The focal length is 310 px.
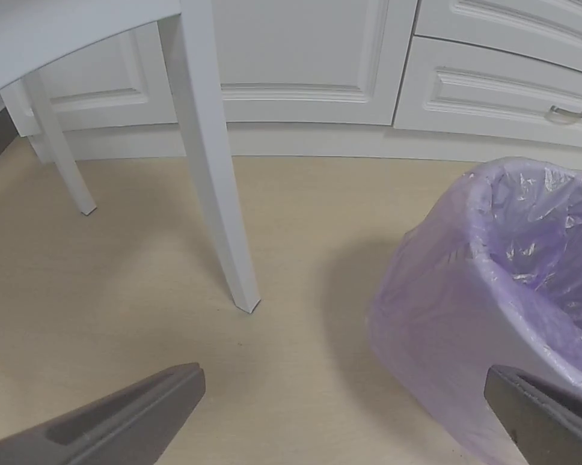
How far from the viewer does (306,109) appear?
1.763 feet

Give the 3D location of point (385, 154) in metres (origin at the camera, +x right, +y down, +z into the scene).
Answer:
(0.194, -0.164, 0.617)

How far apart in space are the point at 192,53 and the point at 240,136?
0.438 meters

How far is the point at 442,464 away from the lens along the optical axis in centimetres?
27.3

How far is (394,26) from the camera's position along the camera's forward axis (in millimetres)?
410

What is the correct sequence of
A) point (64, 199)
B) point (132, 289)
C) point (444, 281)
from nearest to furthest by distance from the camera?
point (444, 281), point (132, 289), point (64, 199)

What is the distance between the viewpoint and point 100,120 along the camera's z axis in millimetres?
556

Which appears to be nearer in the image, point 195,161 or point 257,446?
point 195,161

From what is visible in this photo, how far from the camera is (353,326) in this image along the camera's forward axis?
393 mm

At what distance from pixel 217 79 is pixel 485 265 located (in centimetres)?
20.9

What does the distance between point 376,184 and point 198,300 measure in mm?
376

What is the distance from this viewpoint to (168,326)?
40.0cm

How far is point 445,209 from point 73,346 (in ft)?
1.583

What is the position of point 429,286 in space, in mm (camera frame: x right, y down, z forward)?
(97, 39, 206)

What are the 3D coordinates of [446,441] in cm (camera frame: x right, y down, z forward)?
(16.8, 24.3, 28.8)

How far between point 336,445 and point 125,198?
0.533 m

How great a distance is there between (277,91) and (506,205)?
0.422 m

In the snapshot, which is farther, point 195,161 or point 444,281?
point 195,161

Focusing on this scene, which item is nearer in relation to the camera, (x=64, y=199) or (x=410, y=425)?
(x=410, y=425)

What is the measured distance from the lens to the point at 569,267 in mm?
237

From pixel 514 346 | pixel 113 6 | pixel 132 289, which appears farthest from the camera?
pixel 132 289

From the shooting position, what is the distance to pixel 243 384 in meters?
0.350

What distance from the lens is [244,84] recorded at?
1.663 feet
